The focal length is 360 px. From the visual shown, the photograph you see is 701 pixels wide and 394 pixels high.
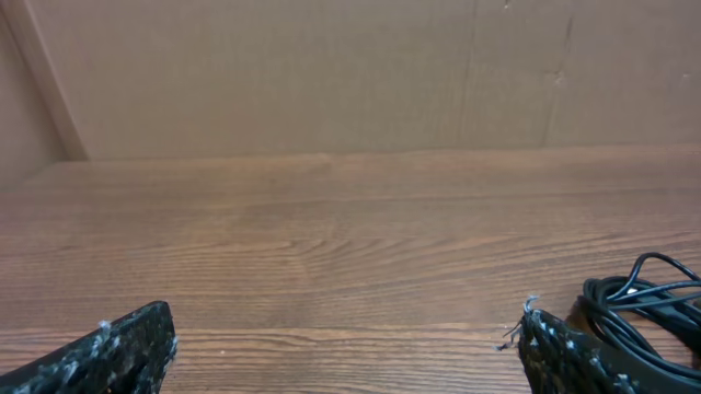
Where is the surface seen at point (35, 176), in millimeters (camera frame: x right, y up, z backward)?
(-542, 36, -604)

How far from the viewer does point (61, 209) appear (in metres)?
0.50

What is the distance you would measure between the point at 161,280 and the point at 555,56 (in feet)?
2.04

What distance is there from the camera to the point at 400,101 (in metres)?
0.59

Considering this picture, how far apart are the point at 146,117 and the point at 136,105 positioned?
0.94 inches

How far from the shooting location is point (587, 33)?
20.90 inches

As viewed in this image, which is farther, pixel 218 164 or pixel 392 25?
pixel 218 164

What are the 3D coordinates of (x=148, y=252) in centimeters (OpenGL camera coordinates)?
(-23.3, -6.3, -40.5)

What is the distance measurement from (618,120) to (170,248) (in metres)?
0.71

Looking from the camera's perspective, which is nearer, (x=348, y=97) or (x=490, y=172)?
(x=490, y=172)

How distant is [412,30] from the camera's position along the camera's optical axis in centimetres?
53.4

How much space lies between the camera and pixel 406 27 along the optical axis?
533mm

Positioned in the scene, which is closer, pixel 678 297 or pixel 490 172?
pixel 678 297

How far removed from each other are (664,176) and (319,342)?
21.02 inches

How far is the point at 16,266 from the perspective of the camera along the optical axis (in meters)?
0.40

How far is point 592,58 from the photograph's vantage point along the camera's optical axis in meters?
0.55

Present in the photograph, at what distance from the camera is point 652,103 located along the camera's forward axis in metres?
0.58
